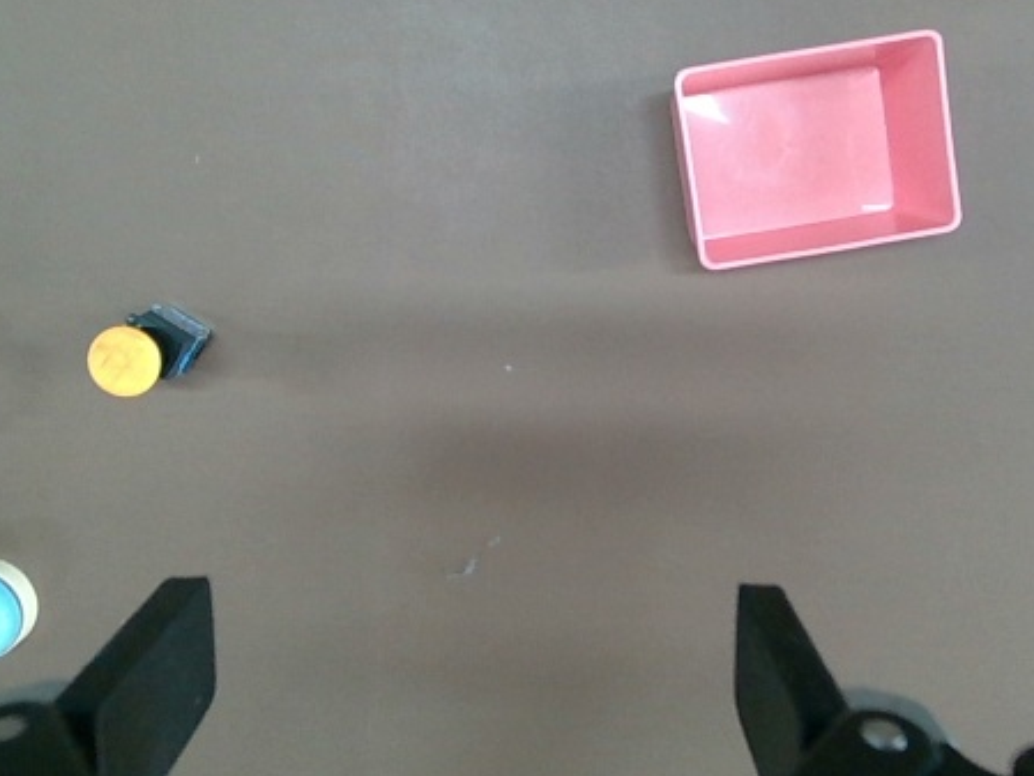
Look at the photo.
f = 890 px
The camera sees the pink tray at a depth of 0.541 m.
The depth of the yellow button is 0.477 m.
The yellow button is roughly 0.039 m across.
